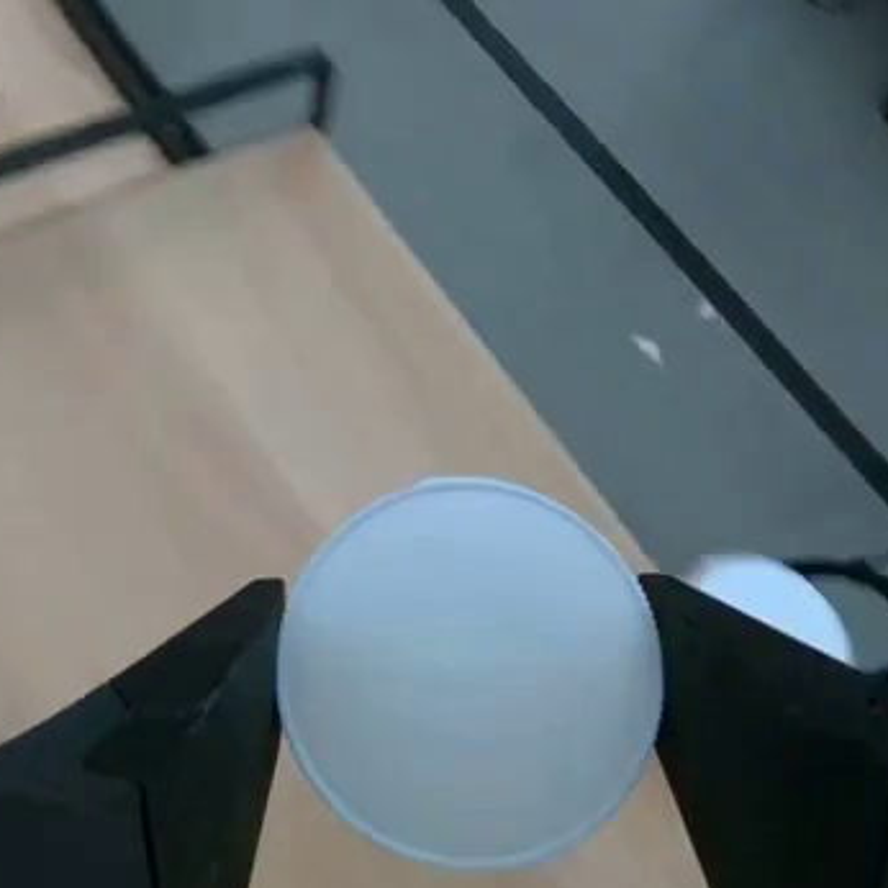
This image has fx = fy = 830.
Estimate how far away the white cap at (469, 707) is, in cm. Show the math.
Physical size ~ 4.4 cm
Opposite edges: (469, 478), (469, 868)
Size in the image = 868 - 478 = 390 px
Depth = focal length * physical size / size in the image = 830 * 4.4 / 390 = 9.4 cm
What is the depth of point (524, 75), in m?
1.805
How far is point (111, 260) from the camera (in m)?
0.284
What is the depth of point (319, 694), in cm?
9.6
